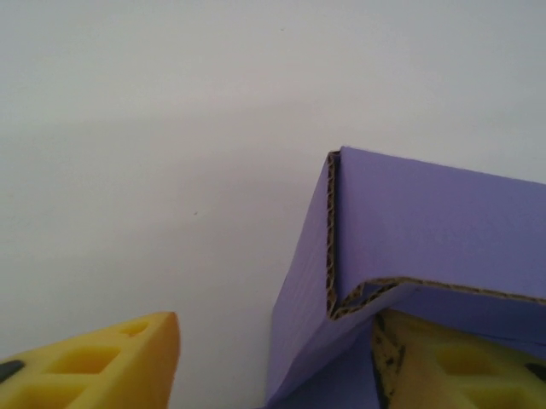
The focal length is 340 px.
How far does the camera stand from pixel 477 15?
1.127 ft

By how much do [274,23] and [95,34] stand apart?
0.148 m

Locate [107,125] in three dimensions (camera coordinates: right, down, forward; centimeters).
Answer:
(-10.3, -5.0, 21.1)

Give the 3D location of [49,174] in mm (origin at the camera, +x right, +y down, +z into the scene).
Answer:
(-124, -17, 187)

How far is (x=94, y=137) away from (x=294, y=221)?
134mm

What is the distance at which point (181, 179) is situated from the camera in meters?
0.195

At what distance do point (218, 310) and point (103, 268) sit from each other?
6.0 centimetres

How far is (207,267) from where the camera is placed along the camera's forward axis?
0.548ft

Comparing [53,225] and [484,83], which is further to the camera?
[484,83]

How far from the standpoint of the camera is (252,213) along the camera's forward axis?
0.613 feet

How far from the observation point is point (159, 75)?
0.243 meters

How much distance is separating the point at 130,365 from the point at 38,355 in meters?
0.020

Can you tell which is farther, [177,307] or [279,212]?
[279,212]

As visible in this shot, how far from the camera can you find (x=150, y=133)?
0.211 metres

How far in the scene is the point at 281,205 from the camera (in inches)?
7.53

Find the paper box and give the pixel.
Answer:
(426,230)

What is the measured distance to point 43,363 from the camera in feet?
0.214

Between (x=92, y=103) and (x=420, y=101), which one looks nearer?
(x=92, y=103)
